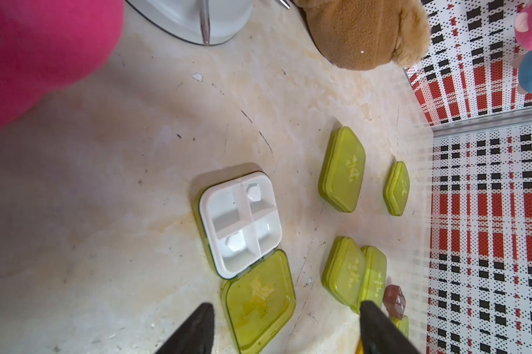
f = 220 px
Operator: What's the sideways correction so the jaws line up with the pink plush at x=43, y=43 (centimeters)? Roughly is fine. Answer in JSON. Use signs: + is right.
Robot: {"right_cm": -8}
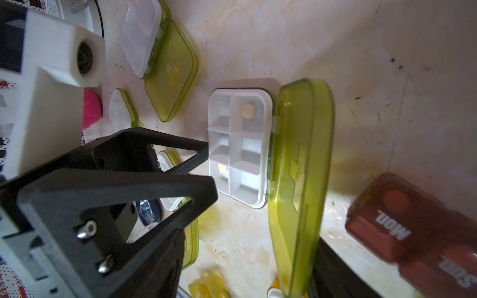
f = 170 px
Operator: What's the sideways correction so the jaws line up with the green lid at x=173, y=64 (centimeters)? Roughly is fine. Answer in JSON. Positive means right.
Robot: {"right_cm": -8}
